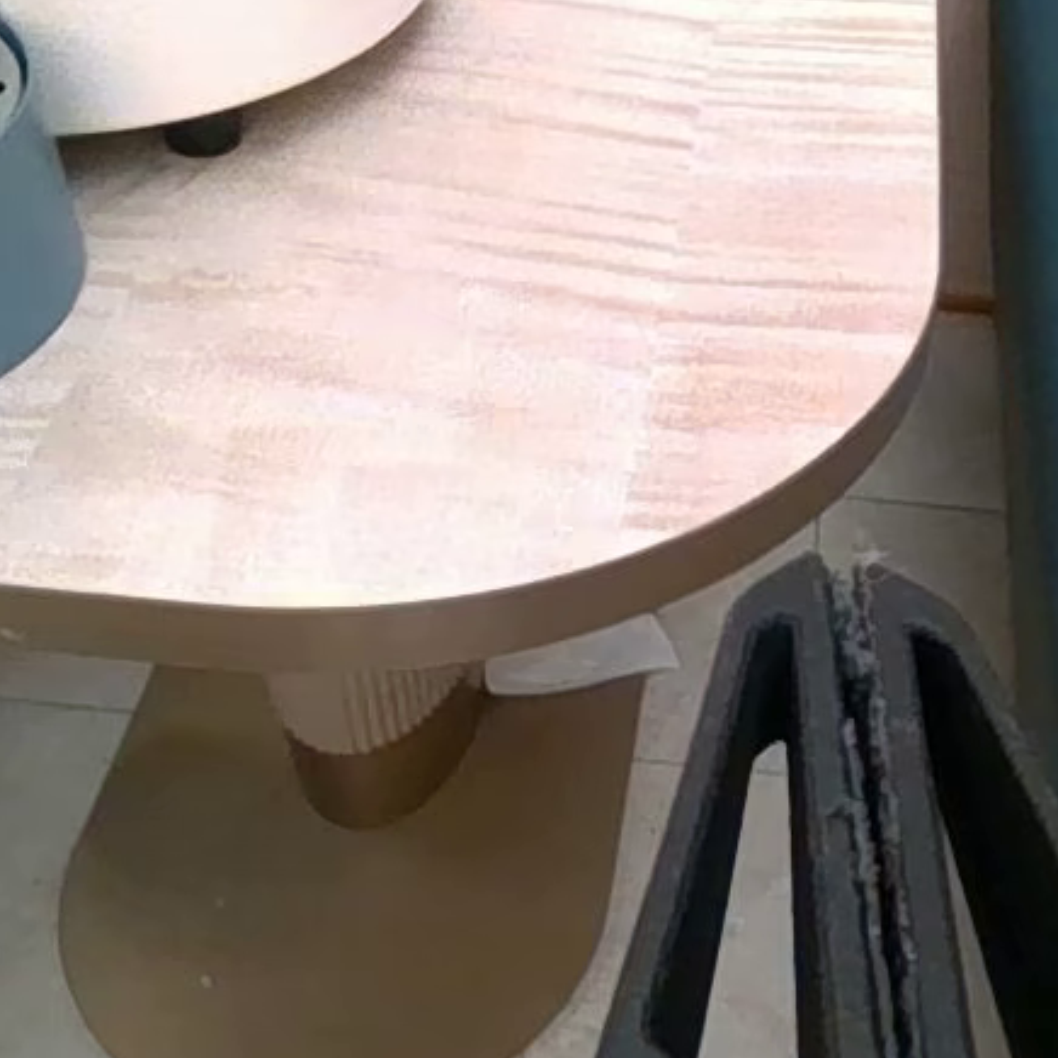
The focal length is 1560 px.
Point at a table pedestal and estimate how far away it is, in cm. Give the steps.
Position in the image: (338, 882)
Edge pixels: (66, 876), (603, 914)
Apparent size = sqrt((603 - 66)^2 + (914 - 876)^2) = 538 px
True size ≈ 38.5 cm
Depth = focal length * true size / apparent size = 1560 * 38.5 / 538 = 111.6 cm
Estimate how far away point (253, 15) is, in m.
0.40
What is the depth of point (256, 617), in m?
0.31
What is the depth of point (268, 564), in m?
0.32
